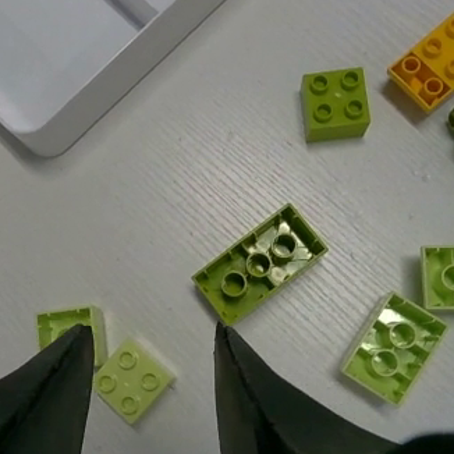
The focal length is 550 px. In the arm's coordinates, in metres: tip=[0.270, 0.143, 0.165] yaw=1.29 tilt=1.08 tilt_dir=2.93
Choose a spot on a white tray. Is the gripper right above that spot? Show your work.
White tray: pixel (50, 25)
Going straight down, the gripper lands at: (196, 360)
Gap right in the image ≈ -0.090 m
Gap up in the image ≈ 0.202 m
Image right, in the arm's axes = (cos(yaw), sin(yaw)) = (cos(1.29), sin(1.29)) = (0.277, 0.961)
Image up, in the arm's axes = (-sin(yaw), cos(yaw)) = (-0.961, 0.277)
Move = gap right * image right + gap up * image up = -0.090 * (0.277, 0.961) + 0.202 * (-0.961, 0.277) = (-0.219, -0.031) m
Goal = tip + move = (0.270, 0.143) + (-0.219, -0.031) = (0.051, 0.112) m
Length of the move = sqrt((-0.219)^2 + (-0.031)^2) = 0.221 m
Lined up (within 0.02 m)? 0.221 >= 0.02, so no
